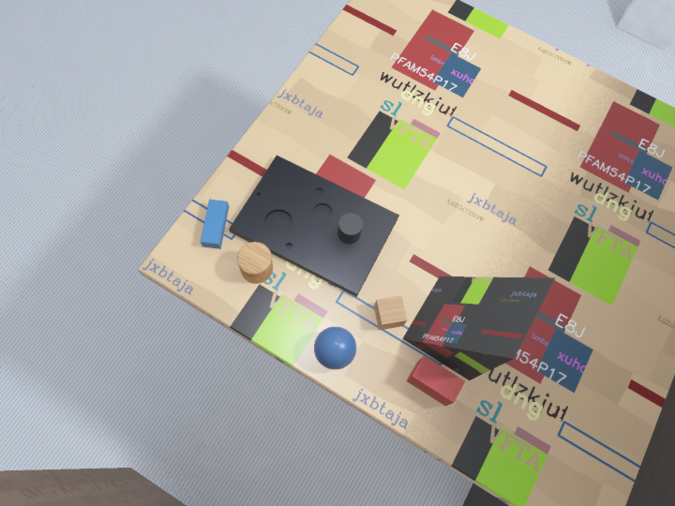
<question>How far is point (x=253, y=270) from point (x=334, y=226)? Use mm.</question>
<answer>141 mm</answer>
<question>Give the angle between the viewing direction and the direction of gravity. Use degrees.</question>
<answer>21°</answer>
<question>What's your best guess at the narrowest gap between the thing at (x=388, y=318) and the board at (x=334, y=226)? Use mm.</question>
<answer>27 mm</answer>
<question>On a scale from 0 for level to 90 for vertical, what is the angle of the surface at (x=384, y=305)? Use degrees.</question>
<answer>0°</answer>
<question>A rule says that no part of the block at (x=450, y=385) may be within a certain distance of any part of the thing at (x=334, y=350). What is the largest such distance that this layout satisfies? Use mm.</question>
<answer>77 mm</answer>
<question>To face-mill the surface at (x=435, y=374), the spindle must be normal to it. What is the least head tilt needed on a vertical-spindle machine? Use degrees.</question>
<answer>0°</answer>
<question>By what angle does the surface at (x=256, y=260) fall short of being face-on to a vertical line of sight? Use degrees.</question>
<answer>0°</answer>
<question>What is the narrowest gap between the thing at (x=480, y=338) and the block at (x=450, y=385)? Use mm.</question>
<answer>16 mm</answer>
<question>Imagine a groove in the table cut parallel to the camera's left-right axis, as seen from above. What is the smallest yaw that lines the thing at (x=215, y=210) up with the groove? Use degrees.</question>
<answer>84°</answer>
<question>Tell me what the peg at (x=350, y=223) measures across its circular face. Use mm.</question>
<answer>34 mm</answer>
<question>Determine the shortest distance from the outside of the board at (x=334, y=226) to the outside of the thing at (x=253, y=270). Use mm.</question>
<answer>7 mm</answer>
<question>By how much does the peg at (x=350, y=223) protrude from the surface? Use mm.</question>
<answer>35 mm</answer>
